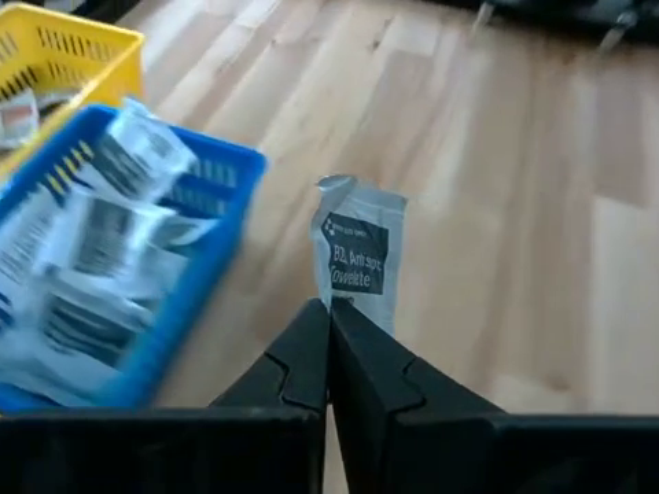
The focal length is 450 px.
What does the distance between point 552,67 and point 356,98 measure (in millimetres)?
174

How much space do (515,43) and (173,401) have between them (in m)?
0.403

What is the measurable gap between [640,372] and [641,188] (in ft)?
0.451

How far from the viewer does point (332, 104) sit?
34.2 cm

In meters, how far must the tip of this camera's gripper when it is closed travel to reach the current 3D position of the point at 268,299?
0.138

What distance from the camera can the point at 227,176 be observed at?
9.34 inches

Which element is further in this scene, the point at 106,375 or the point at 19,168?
the point at 19,168

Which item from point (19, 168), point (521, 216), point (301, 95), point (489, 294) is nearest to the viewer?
point (19, 168)

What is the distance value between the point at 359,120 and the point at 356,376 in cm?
28.3

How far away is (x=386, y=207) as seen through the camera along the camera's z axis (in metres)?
0.127

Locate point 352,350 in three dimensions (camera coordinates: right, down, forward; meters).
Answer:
(0.004, 0.018, 0.080)

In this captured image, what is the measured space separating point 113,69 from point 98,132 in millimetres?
49

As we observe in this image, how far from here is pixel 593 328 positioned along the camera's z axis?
0.821 feet

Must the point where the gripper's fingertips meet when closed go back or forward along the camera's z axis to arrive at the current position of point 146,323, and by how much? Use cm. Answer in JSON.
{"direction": "forward", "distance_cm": 7.4}

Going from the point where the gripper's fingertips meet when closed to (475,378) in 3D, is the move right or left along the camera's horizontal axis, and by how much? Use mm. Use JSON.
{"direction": "right", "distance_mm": 73}

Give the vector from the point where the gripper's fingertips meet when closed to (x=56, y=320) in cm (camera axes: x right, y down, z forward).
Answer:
(-11.4, 1.1, 6.5)

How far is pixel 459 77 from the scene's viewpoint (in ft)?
1.226

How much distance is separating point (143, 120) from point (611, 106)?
13.66 inches

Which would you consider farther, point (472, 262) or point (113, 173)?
point (472, 262)

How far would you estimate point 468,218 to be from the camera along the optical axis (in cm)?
28.8

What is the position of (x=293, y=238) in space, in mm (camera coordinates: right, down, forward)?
(-23, -5, 268)

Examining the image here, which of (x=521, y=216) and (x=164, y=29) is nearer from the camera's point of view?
(x=521, y=216)

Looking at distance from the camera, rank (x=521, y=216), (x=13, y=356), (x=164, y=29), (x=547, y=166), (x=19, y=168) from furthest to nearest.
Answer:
1. (x=164, y=29)
2. (x=547, y=166)
3. (x=521, y=216)
4. (x=19, y=168)
5. (x=13, y=356)

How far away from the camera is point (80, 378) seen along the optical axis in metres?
0.179

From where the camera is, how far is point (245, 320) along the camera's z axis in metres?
0.235

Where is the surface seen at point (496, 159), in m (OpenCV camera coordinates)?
(0.115, -0.061, 0.321)

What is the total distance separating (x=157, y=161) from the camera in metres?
0.229
